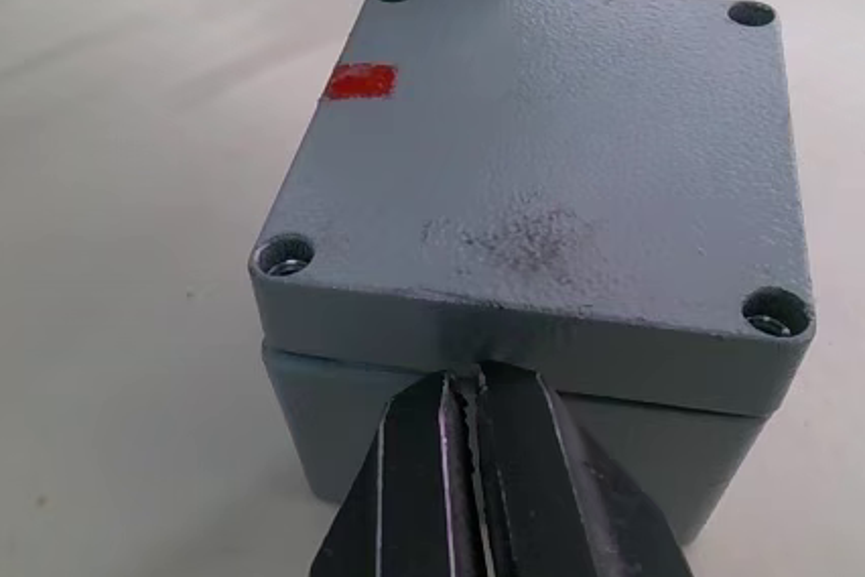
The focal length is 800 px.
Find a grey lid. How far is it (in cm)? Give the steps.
Pixel: (549, 179)
Opposite edges: (299, 149), (802, 218)
Size in pixels = √((802 − 299)² + (218 − 149)²) = 508 px
Physical size ≈ 6.7 cm
Distance from the camera = focal length × physical size ÷ size in pixels = 800 × 6.7 ÷ 508 = 10.6 cm
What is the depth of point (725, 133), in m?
0.11
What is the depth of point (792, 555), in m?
0.14
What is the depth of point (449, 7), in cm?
13.5
